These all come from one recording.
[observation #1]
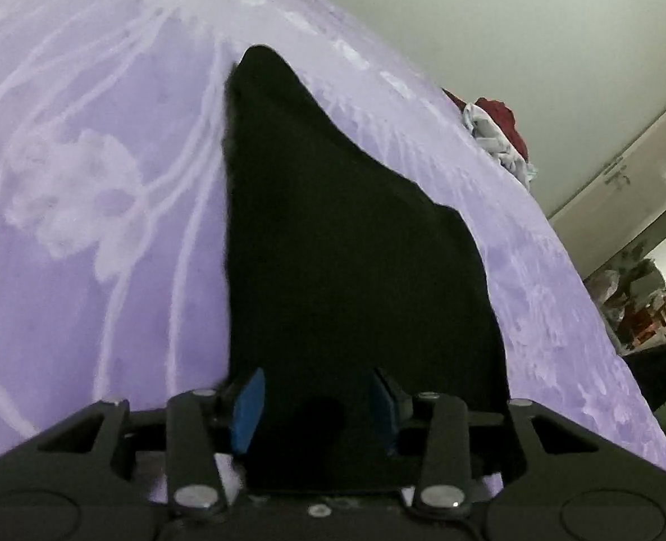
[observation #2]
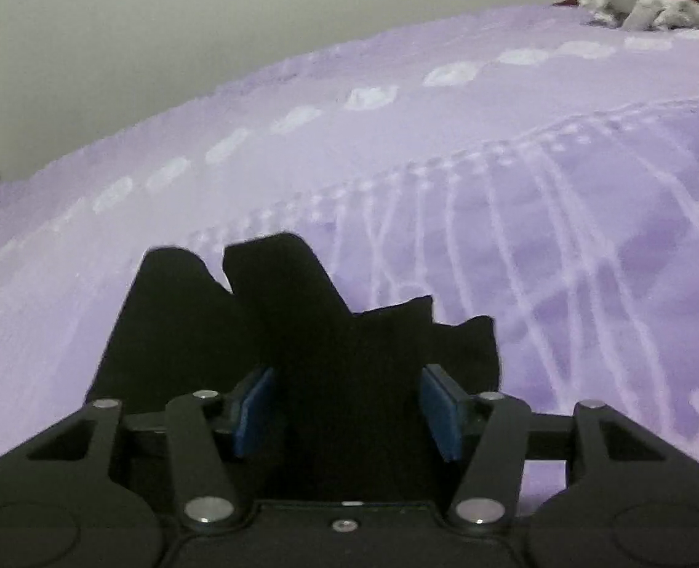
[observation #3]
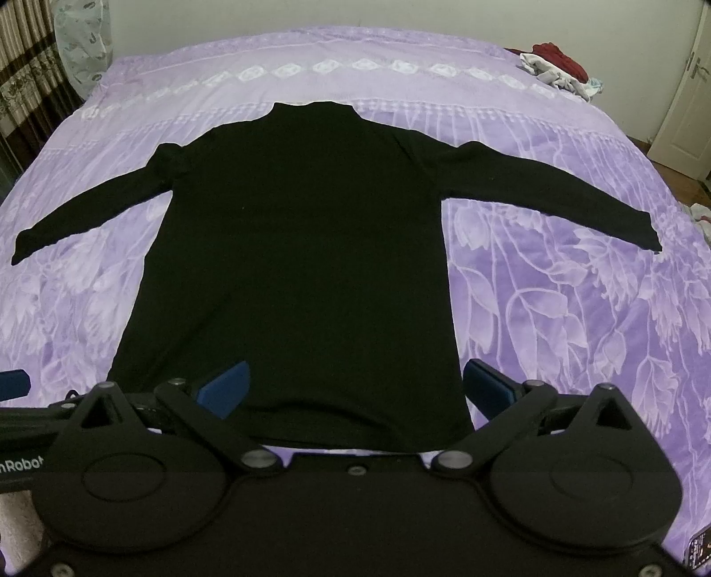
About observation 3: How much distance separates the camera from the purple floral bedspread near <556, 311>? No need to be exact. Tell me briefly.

Somewhere near 335 mm.

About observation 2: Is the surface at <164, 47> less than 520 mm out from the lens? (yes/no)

No

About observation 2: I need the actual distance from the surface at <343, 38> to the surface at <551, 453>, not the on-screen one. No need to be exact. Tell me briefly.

I'd say 1358 mm.

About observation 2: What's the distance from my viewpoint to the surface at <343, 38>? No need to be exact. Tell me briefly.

Estimated at 1210 mm.

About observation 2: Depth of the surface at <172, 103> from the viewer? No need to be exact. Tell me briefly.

That's 1298 mm.

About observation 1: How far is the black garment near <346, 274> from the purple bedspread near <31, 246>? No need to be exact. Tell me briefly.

About 143 mm apart.

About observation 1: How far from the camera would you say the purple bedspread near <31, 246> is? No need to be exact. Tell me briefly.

Looks like 119 mm.

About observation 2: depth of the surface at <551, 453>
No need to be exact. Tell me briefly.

About 86 mm from the camera.

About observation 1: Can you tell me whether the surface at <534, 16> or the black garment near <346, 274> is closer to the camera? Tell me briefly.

The nearer one is the black garment near <346, 274>.

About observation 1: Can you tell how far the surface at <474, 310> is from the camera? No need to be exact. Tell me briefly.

Roughly 263 mm.

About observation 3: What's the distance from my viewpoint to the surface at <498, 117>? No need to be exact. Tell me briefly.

About 541 mm from the camera.

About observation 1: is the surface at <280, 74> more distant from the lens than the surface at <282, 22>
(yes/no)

No

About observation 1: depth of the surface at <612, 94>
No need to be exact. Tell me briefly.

Roughly 1612 mm.

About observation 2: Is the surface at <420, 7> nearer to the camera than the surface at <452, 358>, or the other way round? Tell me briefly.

Closer: the surface at <452, 358>

